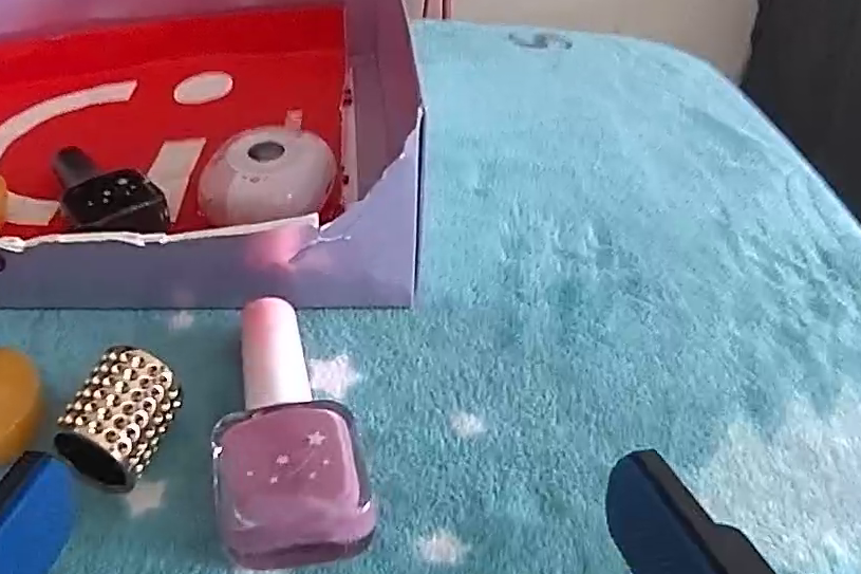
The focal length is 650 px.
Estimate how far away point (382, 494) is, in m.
0.149
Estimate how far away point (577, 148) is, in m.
0.278
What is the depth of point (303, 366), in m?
0.168
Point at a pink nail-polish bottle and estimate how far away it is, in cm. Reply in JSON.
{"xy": [292, 494], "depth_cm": 13.0}
